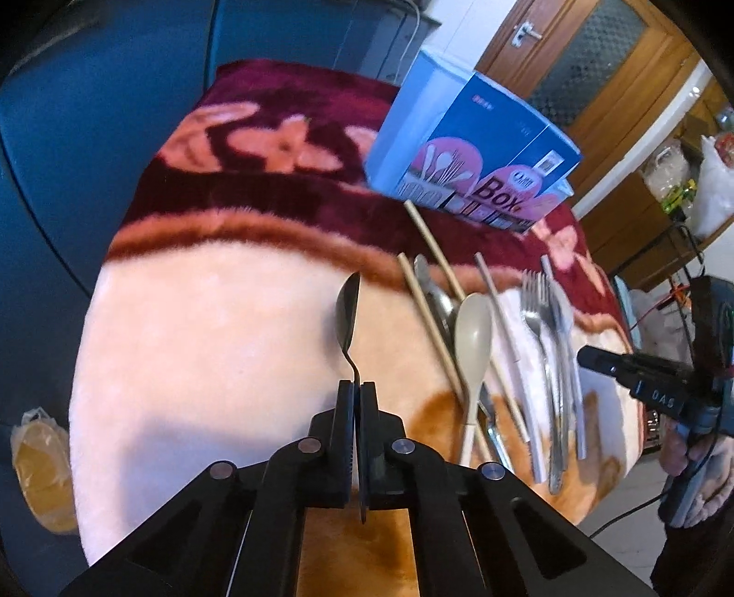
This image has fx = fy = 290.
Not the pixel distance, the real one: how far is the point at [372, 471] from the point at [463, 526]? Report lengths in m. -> 0.032
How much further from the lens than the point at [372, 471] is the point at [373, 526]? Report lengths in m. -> 0.033
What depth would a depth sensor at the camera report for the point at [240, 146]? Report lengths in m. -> 0.199
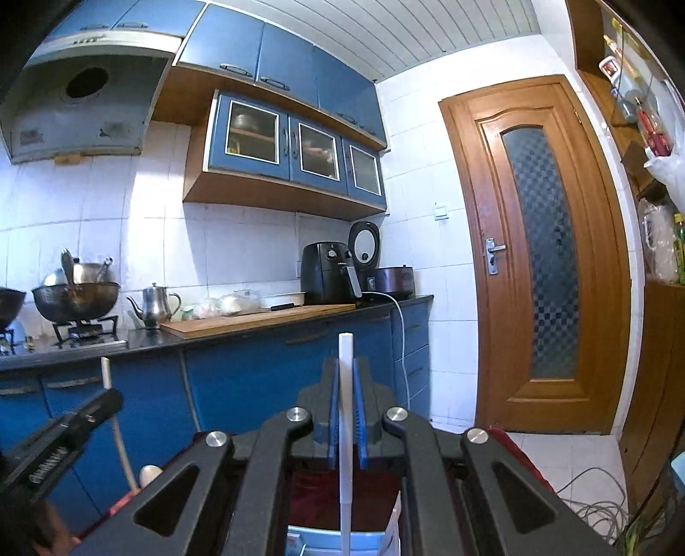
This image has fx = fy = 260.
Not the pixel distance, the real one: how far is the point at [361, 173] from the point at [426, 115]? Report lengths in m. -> 0.589
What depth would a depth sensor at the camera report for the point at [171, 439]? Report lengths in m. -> 0.446
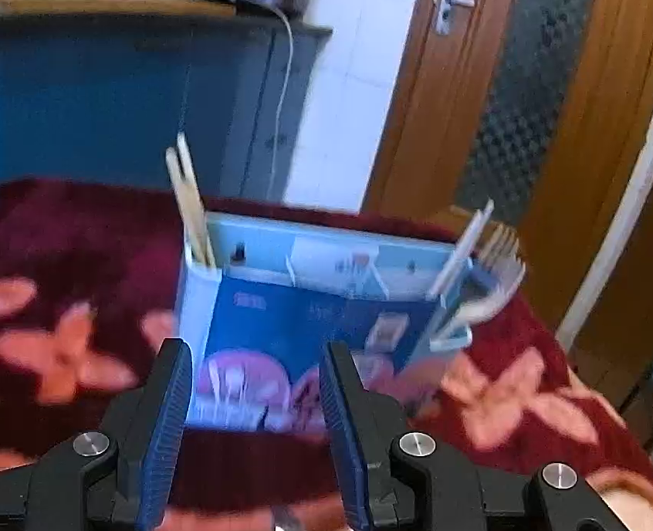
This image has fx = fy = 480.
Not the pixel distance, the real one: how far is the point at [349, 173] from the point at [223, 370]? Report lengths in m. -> 1.462
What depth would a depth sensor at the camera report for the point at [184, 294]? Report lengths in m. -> 0.234
